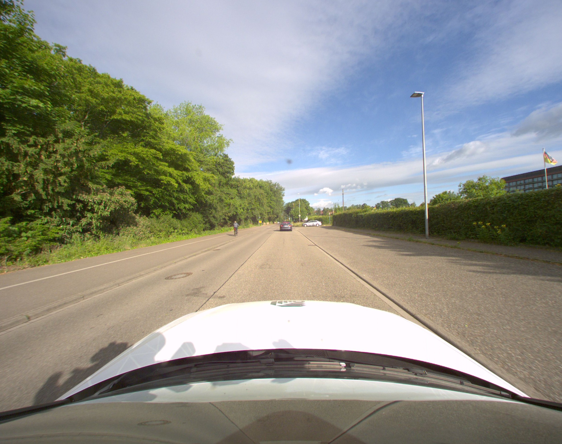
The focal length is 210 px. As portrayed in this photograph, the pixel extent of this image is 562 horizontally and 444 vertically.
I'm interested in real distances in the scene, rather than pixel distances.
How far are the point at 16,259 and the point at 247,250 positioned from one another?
8.98 m

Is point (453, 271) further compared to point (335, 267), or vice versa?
point (335, 267)

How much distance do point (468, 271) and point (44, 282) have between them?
11657 millimetres

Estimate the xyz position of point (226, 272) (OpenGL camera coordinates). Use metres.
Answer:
(-1.88, -1.62, -6.73)

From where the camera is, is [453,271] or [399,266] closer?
[453,271]

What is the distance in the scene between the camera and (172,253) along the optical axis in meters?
11.6

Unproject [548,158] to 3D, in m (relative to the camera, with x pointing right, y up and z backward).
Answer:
(19.01, 4.46, -15.19)

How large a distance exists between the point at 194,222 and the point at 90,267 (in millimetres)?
14306

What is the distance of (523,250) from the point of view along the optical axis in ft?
23.9

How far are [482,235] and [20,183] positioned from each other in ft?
64.9

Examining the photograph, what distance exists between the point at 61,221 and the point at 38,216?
2.57 feet

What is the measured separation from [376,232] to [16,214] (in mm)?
22021

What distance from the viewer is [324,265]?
7.40 m

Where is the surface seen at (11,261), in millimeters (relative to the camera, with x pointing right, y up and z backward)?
(-10030, -1493, -7717)

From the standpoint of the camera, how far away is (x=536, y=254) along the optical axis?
6636 millimetres

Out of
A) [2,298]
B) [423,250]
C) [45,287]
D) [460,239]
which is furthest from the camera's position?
[460,239]

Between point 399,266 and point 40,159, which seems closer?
point 399,266

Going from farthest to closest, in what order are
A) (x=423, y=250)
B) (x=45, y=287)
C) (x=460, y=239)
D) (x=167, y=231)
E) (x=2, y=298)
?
1. (x=167, y=231)
2. (x=460, y=239)
3. (x=423, y=250)
4. (x=45, y=287)
5. (x=2, y=298)

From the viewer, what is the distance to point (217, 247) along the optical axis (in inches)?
567

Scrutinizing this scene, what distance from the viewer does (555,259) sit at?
5.92m

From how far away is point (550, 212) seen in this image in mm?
7023

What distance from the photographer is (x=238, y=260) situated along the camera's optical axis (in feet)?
28.3

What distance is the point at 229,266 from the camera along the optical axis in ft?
24.8
